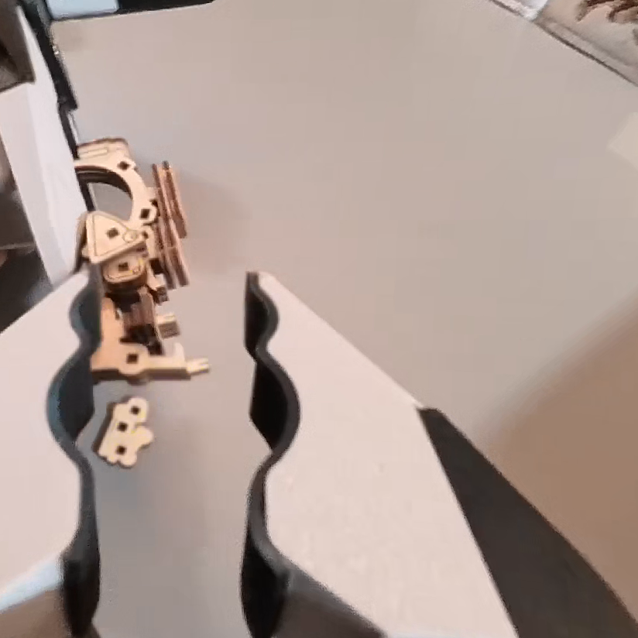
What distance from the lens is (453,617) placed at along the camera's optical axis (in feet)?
0.226

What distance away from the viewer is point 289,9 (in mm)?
414

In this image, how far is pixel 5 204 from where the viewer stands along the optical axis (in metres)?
0.210

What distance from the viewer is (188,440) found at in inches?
8.63

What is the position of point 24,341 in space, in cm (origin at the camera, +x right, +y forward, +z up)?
(-5.0, 9.7, -0.4)

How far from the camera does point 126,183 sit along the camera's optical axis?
19.4 cm

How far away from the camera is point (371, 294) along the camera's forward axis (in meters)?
0.285

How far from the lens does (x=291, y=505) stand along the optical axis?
0.077 meters

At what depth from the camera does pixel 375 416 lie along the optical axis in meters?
0.095

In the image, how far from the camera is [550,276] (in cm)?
32.0
